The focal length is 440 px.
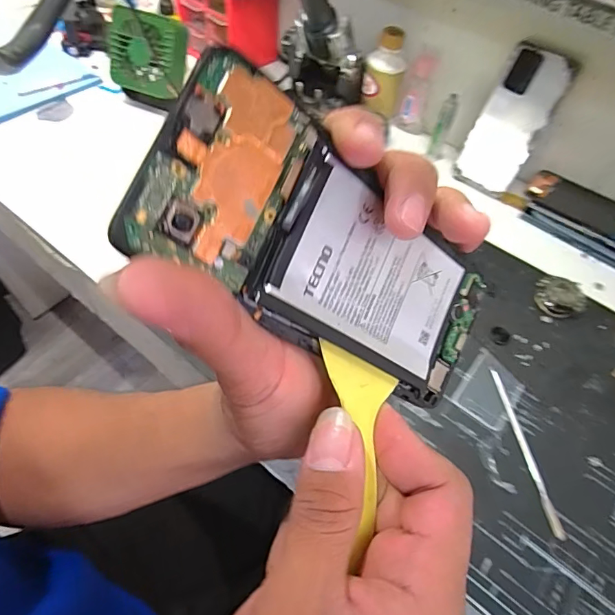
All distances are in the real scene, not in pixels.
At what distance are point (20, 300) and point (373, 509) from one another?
1347 millimetres

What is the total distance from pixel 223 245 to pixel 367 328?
6.6cm

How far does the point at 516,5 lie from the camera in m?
0.475

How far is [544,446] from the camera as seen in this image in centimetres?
37.8

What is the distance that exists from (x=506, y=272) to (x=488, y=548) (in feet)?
0.940

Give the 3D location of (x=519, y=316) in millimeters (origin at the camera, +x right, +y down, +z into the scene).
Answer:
(220, 10, 456)

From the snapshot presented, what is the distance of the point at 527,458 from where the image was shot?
374 millimetres

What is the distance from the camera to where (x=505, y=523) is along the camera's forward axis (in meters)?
0.343

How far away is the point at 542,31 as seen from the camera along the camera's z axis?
1.565ft

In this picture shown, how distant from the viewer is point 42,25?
33.8cm

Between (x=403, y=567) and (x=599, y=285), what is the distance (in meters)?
0.466

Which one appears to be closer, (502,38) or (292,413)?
(292,413)

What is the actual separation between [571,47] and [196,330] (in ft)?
1.800

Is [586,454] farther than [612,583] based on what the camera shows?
Yes

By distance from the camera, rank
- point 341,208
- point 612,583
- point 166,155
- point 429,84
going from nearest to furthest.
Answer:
point 166,155 < point 341,208 < point 612,583 < point 429,84

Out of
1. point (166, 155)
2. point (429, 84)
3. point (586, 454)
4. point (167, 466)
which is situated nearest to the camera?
point (166, 155)

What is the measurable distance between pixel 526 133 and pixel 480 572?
0.456m

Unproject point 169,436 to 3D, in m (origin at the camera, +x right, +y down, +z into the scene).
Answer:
(-0.072, 0.068, 0.231)

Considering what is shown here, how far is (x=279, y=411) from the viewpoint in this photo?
0.161m

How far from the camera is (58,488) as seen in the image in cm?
26.8

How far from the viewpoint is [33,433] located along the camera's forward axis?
266mm

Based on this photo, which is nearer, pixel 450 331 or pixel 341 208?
pixel 341 208

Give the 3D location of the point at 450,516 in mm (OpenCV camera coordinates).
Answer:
(50, 72, 153)
